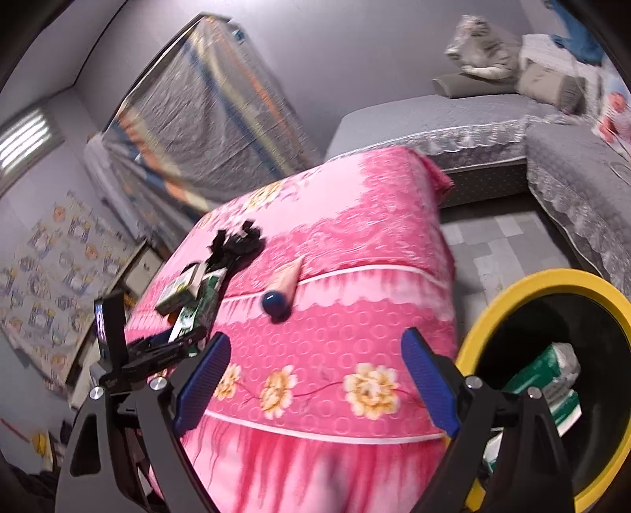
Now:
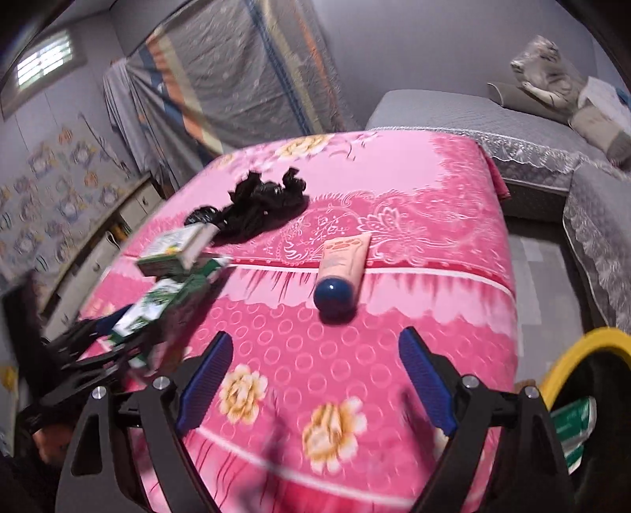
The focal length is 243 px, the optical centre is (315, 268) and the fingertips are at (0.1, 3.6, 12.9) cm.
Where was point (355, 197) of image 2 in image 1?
[296, 231]
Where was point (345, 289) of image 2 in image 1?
[278, 297]
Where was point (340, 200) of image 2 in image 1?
[286, 236]
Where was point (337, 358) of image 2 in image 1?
[280, 343]
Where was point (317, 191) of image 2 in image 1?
[271, 233]
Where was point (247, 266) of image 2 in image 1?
[227, 300]
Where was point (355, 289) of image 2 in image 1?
[288, 297]
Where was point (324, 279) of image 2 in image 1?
[265, 294]
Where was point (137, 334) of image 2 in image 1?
[169, 353]
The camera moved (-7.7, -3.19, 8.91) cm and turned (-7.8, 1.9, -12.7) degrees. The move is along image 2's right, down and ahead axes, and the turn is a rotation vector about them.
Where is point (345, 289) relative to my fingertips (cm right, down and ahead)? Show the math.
In image 1: (278, 297)
Lens distortion: small
With the camera's turn undone = (278, 297) rotated by (7.8, -1.9, 12.7) degrees = (268, 254)
Parallax in x = 268 - 345 = -77 px
Pixels from centre = 268 - 315 = -47 px
Depth = (focal length * move right - pixels from centre * move ahead) / parallax = (243 * (-7.7) - (-47) * 8.91) / (-77) = (-1871.1 - (-418.77)) / (-77) = -1452.33 / (-77) = 18.9 cm
Right of the camera = (x - centre x) * depth / focal length = (345 - 315) * 18.9 / 243 = 2.3 cm
Down from the camera = (y - centre y) * depth / focal length = (289 - 268) * 18.9 / 243 = 1.6 cm
Offset = (right, down, depth) - fingertips = (2.3, 1.6, 18.9) - (0.1, 3.6, 12.9) = (2.2, -2.0, 6.0) cm
Between the fingers? no
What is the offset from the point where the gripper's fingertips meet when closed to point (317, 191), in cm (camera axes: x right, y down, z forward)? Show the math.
In image 1: (271, 233)
Lens distortion: small
With the camera's turn undone = (271, 233) rotated by (7.8, -1.9, 12.7) degrees = (274, 188)
Parallax in x = 274 - 317 = -43 px
Pixels from centre = 274 - 315 = -41 px
Depth = (focal length * move right - pixels from centre * move ahead) / parallax = (243 * (-7.7) - (-41) * 8.91) / (-43) = (-1871.1 - (-365.31)) / (-43) = -1505.79 / (-43) = 35.0 cm
Right of the camera: about 0.3 cm
Down from the camera: about -11.5 cm
Offset = (right, down, depth) - fingertips = (0.3, -11.5, 35.0) - (0.1, 3.6, 12.9) = (0.2, -15.1, 22.1) cm
Between the fingers? no
